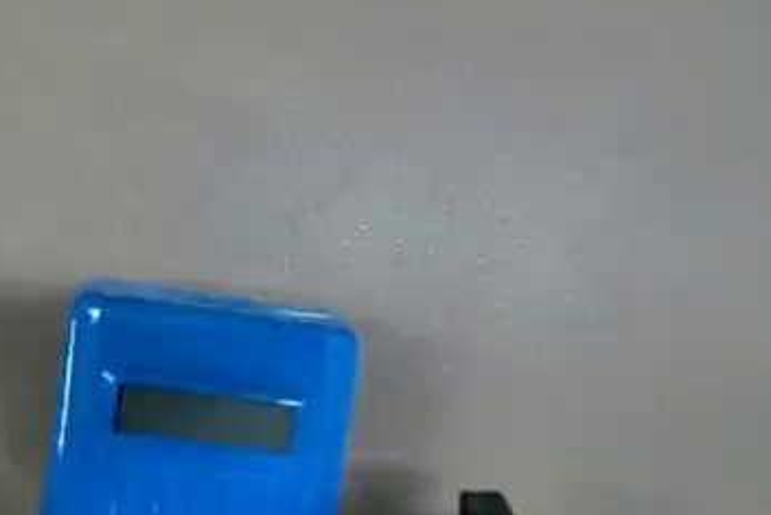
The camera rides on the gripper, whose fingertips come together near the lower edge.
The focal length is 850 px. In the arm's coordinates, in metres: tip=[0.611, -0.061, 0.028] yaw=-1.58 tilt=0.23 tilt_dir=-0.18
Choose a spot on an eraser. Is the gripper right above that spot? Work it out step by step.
Eraser: at (189, 498)
Where the gripper would land: (223, 502)
Error right in the picture ≈ -0.006 m
Error up in the picture ≈ 0.003 m
Picture right, in the arm's axes = (cos(yaw), sin(yaw)) = (cos(-1.58), sin(-1.58)) = (-0.009, -1.000)
Picture up, in the arm's axes = (-sin(yaw), cos(yaw)) = (1.000, -0.009)
Move = error right * picture right + error up * picture up = -0.006 * (-0.009, -1.000) + 0.003 * (1.000, -0.009) = (0.003, 0.006) m
Target = tip + move = (0.611, -0.061) + (0.003, 0.006) = (0.614, -0.055) m
Length of the move = sqrt(0.003^2 + 0.006^2) = 0.007 m
Lined up (within 0.02 m)? 0.007 < 0.02, so yes
